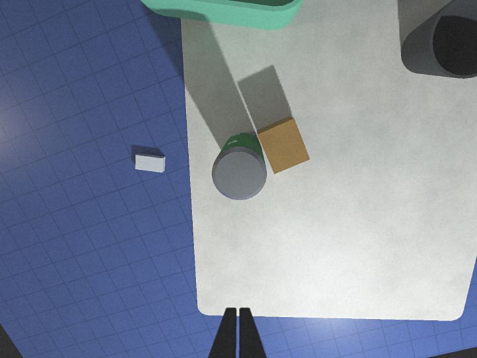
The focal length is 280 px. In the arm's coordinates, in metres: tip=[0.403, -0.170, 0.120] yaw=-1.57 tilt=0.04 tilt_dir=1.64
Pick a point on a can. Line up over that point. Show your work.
Can: pixel (240, 168)
Where the gripper would land: (245, 186)
Gap right in the picture ≈ -0.006 m
Gap up in the picture ≈ 0.018 m
Picture right, in the arm's axes = (cos(yaw), sin(yaw)) = (cos(-1.57), sin(-1.57)) = (0.001, -1.000)
Picture up, in the arm's axes = (-sin(yaw), cos(yaw)) = (1.000, 0.001)
Move = gap right · picture right + gap up · picture up = -0.006 · (0.001, -1.000) + 0.018 · (1.000, 0.001) = (0.018, 0.006) m
Goal = tip + move = (0.403, -0.170) + (0.018, 0.006) = (0.421, -0.164) m
Distance to move = √(0.018² + 0.006²) = 0.019 m
Lined up before the move (within 0.02 m)? 0.019 < 0.02, so yes
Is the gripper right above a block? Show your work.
Block: pixel (283, 144)
Where the gripper would land: (245, 186)
Gap right in the picture ≈ 0.043 m
Gap up in the picture ≈ 0.027 m
Picture right, in the arm's axes = (cos(yaw), sin(yaw)) = (cos(-1.57), sin(-1.57)) = (0.001, -1.000)
Picture up, in the arm's axes = (-sin(yaw), cos(yaw)) = (1.000, 0.001)
Move = gap right · picture right + gap up · picture up = 0.043 · (0.001, -1.000) + 0.027 · (1.000, 0.001) = (0.027, -0.043) m
Goal = tip + move = (0.403, -0.170) + (0.027, -0.043) = (0.430, -0.213) m
Distance to move = √(0.027² + (-0.043)²) = 0.051 m
Lined up (within 0.02 m)? 0.051 ≥ 0.02, so no
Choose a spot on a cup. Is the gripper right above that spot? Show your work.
Cup: pixel (446, 42)
Where the gripper would land: (245, 186)
Gap right in the picture ≈ 0.242 m
Gap up in the picture ≈ 0.146 m
Picture right, in the arm's axes = (cos(yaw), sin(yaw)) = (cos(-1.57), sin(-1.57)) = (0.001, -1.000)
Picture up, in the arm's axes = (-sin(yaw), cos(yaw)) = (1.000, 0.001)
Move = gap right · picture right + gap up · picture up = 0.242 · (0.001, -1.000) + 0.146 · (1.000, 0.001) = (0.146, -0.242) m
Goal = tip + move = (0.403, -0.170) + (0.146, -0.242) = (0.549, -0.412) m
Distance to move = √(0.146² + (-0.242)²) = 0.283 m
Lined up (within 0.02 m)? 0.283 ≥ 0.02, so no
